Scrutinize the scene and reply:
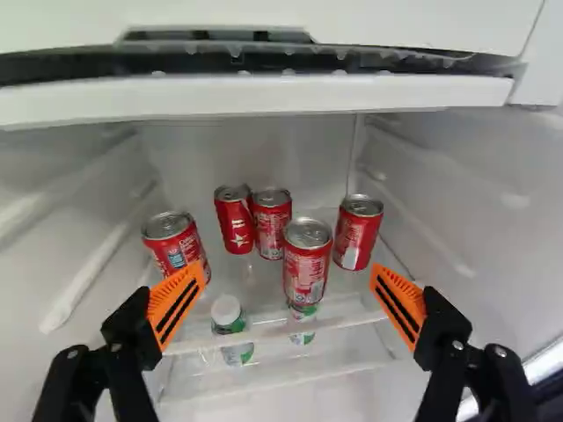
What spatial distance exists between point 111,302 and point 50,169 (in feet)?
0.500

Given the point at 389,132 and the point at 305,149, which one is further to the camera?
the point at 305,149

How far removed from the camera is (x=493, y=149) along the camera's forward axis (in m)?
0.179

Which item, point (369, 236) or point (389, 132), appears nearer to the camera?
point (369, 236)

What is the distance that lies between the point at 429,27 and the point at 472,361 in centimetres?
16.6

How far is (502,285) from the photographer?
18.4 cm

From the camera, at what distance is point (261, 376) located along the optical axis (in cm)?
34.1

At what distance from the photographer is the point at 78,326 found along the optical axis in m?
0.194

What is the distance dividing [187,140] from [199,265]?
11.40 inches

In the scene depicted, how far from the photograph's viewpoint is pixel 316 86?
11.1 centimetres

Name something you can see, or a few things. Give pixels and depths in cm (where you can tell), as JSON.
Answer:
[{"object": "white-capped bottle", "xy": [228, 316], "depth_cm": 29.3}, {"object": "shelf", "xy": [264, 336]}]

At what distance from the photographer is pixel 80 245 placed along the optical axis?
0.206m

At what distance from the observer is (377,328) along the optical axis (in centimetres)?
39.4

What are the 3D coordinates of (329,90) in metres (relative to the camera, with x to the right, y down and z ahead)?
(0.021, -0.070, 0.113)

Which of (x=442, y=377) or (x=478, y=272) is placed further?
(x=478, y=272)

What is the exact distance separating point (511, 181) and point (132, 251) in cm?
42.0

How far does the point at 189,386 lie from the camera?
0.322 meters

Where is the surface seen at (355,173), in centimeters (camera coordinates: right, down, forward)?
(14.1, -9.9, 44.8)
